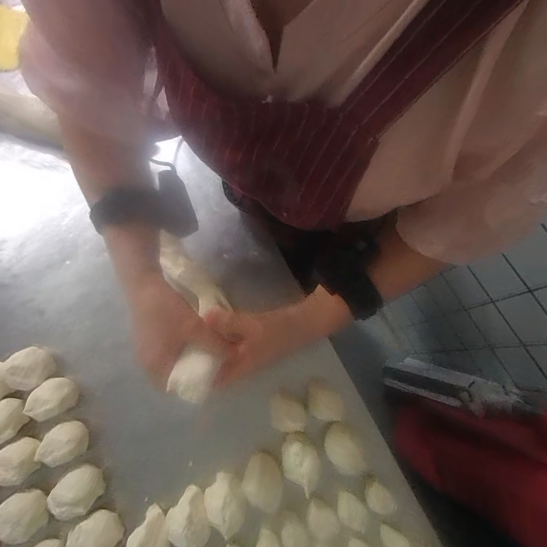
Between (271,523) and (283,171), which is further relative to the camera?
(271,523)

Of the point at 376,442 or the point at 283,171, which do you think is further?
the point at 376,442

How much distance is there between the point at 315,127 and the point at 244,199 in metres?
0.253

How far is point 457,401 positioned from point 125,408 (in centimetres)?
74.1

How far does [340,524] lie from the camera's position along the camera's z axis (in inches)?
14.25

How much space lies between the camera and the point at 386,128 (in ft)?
0.569

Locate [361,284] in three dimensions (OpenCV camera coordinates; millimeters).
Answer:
(95, 11, 329)

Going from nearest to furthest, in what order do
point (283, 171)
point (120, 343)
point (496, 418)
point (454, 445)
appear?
point (283, 171)
point (120, 343)
point (496, 418)
point (454, 445)

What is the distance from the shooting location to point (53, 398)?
1.262ft

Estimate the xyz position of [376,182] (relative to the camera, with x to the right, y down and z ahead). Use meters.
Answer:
(0.078, -0.069, 0.230)

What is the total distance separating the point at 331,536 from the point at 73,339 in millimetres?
424

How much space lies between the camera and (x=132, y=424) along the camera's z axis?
41.2 centimetres

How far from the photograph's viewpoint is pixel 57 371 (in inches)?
16.54

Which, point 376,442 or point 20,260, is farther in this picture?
point 20,260

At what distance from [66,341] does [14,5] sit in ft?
2.558

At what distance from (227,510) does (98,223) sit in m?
0.341

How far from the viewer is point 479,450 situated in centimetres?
62.6

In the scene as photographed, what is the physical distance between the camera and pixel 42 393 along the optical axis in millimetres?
390

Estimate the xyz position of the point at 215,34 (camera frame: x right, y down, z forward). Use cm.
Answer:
(-3.4, -14.2, 17.8)

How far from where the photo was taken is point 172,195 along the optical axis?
32.5 cm

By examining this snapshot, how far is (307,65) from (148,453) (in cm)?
46.3

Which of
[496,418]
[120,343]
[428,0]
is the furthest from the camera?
[496,418]

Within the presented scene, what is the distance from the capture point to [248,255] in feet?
1.535
